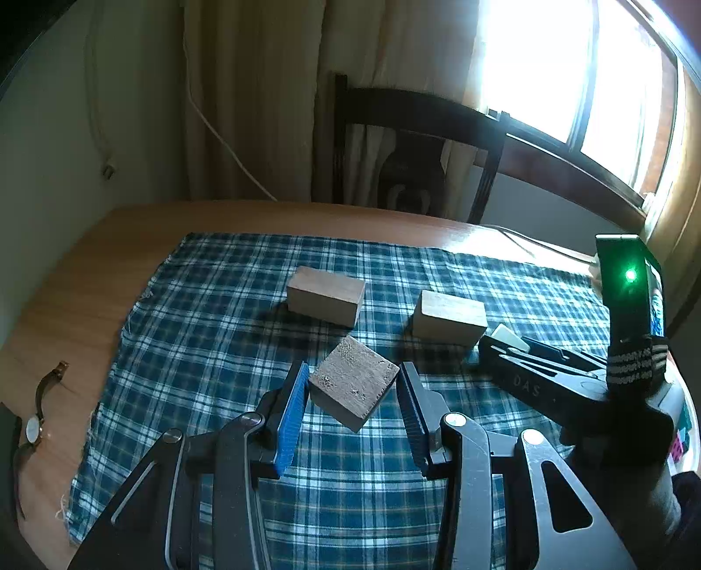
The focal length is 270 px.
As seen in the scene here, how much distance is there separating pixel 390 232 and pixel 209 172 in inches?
19.51

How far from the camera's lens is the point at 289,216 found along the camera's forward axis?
0.360 meters

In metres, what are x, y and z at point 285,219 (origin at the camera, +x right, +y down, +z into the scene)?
(-0.089, -0.107, 0.352)

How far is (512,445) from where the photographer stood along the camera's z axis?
0.062 meters

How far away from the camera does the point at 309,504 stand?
4.82 inches

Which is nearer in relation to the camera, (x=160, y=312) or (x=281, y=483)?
(x=281, y=483)

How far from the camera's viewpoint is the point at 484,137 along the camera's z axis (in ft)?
1.575

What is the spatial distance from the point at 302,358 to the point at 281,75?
0.553 meters

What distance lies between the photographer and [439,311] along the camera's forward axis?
0.689 feet

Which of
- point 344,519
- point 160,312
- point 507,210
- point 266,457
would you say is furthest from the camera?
point 507,210

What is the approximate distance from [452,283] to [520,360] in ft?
0.515

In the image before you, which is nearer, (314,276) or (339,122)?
(314,276)

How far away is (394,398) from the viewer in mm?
181

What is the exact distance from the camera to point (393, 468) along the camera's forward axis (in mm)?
144

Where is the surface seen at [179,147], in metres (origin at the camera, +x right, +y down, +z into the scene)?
(-0.430, -0.378, 0.501)

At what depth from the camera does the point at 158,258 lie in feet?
0.879
